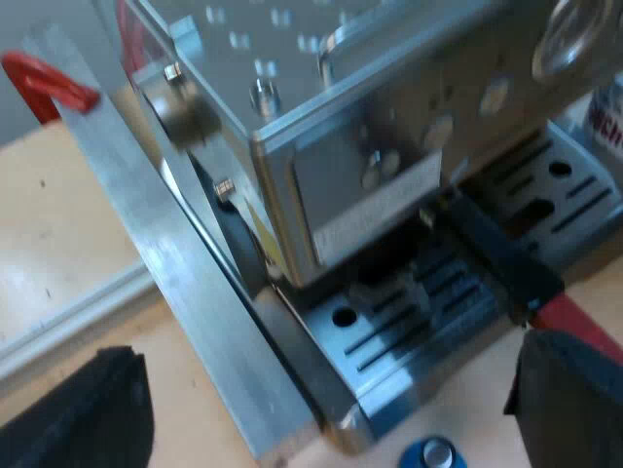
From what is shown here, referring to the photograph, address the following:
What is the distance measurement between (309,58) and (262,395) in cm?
28.3

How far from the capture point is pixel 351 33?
20.6 centimetres

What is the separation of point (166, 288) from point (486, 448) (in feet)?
0.916

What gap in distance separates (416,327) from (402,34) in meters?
0.268

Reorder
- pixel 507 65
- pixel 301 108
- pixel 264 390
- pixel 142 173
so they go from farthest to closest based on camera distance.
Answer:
pixel 142 173 > pixel 264 390 > pixel 507 65 > pixel 301 108

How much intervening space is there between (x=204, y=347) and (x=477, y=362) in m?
0.217

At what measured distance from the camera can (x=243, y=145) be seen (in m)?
0.203

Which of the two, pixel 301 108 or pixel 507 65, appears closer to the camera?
pixel 301 108

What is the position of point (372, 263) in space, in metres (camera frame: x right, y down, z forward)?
(0.042, 0.012, 0.470)

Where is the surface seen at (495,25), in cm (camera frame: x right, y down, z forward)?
(6.6, -8.3, 22.3)

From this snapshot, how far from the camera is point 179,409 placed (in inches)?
19.18

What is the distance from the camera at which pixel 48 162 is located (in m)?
0.652

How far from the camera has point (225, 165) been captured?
0.269 metres

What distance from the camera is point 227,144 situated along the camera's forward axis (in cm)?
23.3

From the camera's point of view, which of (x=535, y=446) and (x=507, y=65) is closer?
(x=535, y=446)

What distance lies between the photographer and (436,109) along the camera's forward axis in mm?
235

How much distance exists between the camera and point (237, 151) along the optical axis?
0.220 meters

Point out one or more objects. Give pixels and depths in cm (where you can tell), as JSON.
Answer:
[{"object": "pale table", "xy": [68, 224], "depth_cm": 60.3}, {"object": "holder", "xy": [501, 258], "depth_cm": 29.8}, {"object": "espresso machine", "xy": [321, 127], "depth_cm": 20.5}, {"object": "drip tray", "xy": [409, 322], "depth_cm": 44.1}, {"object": "bare metal rail", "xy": [185, 283], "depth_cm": 48.8}, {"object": "blue tamper", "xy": [428, 454]}]
